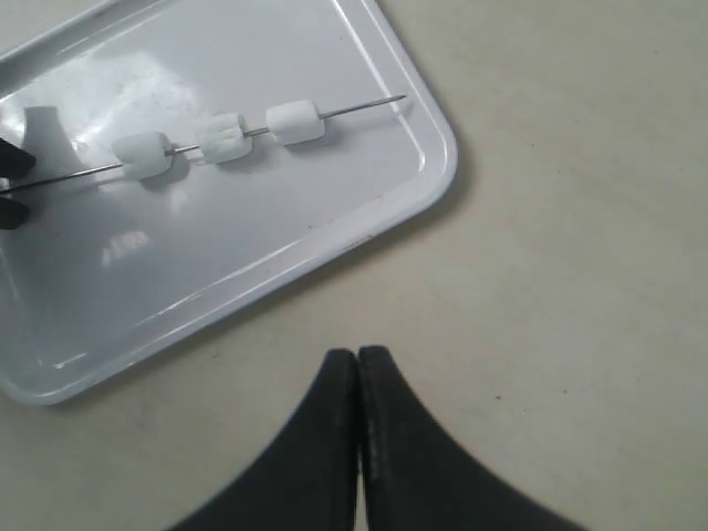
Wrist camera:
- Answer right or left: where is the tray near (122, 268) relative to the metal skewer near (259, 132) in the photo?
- left
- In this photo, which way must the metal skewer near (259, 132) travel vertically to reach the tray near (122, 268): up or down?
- down
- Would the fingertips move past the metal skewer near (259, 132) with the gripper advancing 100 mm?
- no
